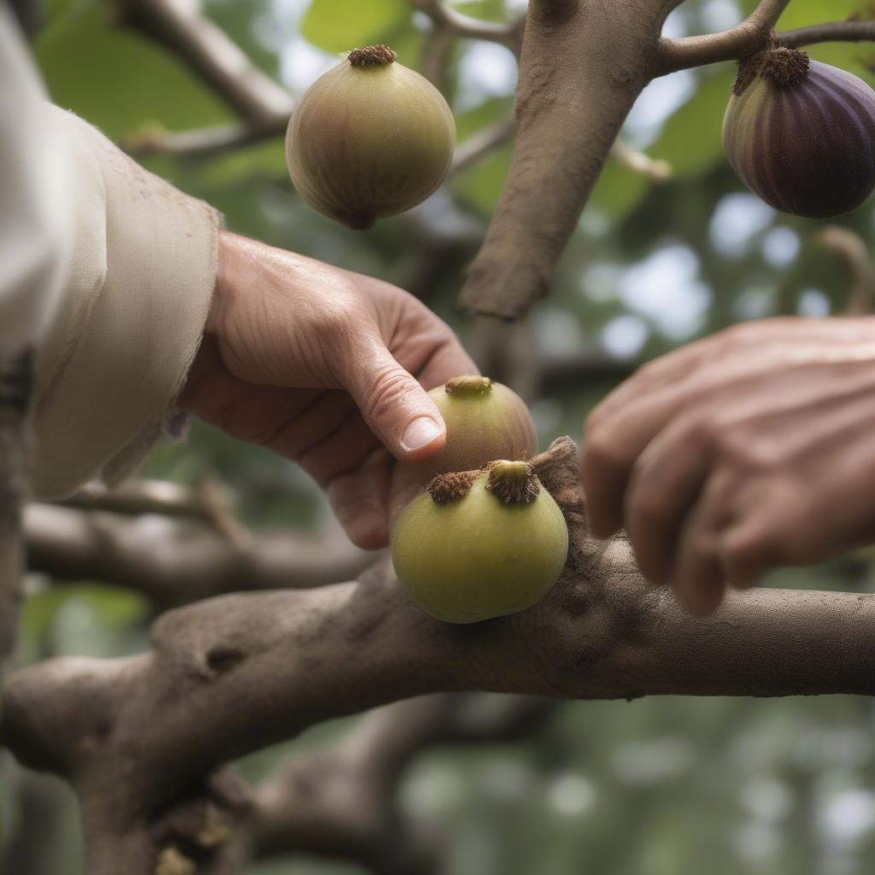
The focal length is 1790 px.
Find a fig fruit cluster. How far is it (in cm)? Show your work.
Location: (478, 511)
Opposite edges: (473, 621), (484, 378)
Span in pixels = √((484 − 473)² + (621 − 378)²) = 243 px
Real span ≈ 9.5 cm
Distance = focal length × real span / span in pixels = 1790 × 9.5 / 243 = 70.0 cm
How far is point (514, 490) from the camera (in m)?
0.688
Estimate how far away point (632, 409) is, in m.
0.582
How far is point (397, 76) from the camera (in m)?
0.733
